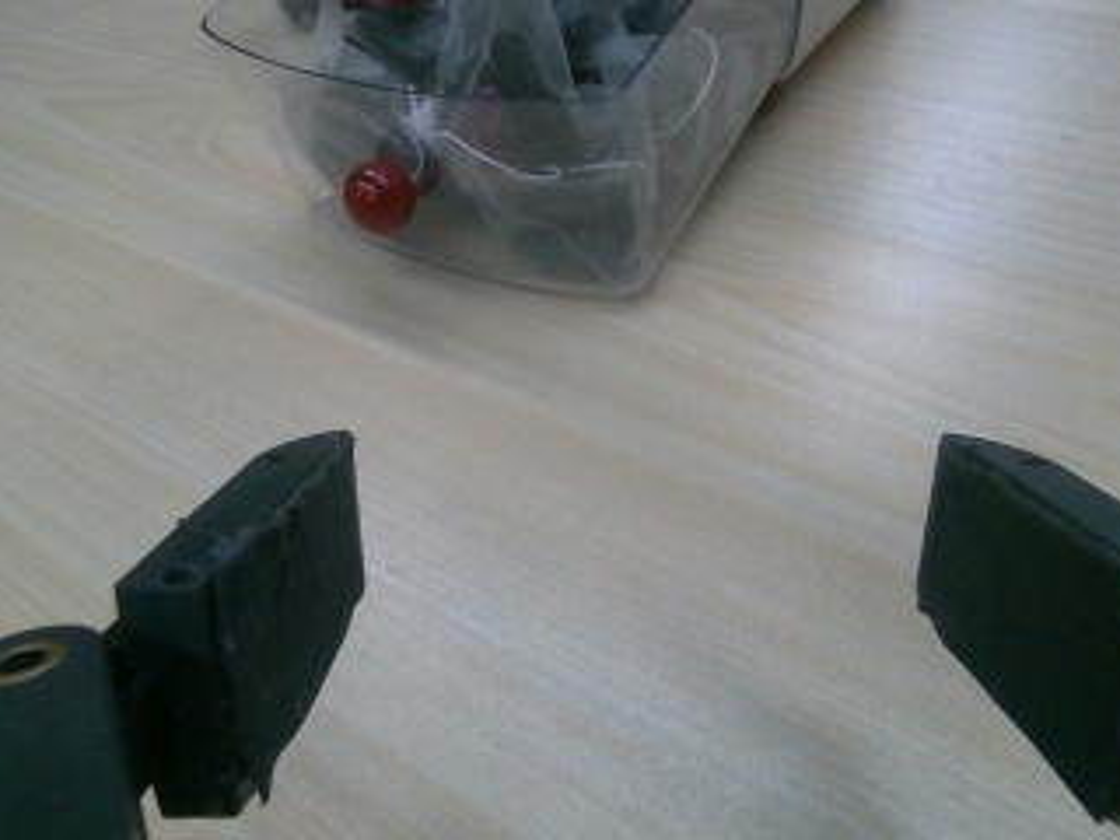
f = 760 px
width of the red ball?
0.6in
